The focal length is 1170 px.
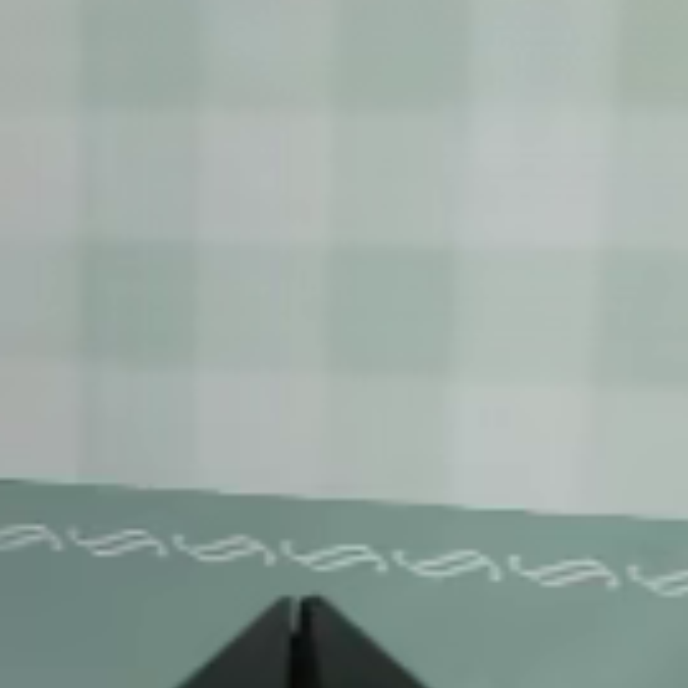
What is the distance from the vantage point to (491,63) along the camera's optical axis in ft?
1.182

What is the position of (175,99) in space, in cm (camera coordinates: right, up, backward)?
(-5.4, 7.8, -37.7)

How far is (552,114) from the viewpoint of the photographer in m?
0.360

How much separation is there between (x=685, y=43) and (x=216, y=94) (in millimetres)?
142

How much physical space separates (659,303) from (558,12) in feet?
0.301

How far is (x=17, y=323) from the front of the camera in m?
0.391

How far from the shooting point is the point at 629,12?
352 millimetres

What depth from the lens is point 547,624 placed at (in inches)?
14.77

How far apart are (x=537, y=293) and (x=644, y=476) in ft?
0.217

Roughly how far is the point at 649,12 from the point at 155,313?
0.581ft

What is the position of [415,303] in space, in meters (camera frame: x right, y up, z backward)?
(0.022, 0.013, -0.372)

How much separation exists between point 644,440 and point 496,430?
0.045 meters

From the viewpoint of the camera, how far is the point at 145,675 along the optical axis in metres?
0.396

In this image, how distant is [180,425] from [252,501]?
3.5 centimetres

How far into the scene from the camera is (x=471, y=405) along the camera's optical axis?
37.3 centimetres

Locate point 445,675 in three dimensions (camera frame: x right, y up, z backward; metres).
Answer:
(0.034, -0.109, -0.382)

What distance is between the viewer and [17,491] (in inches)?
15.56

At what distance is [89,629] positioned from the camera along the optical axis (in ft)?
1.301
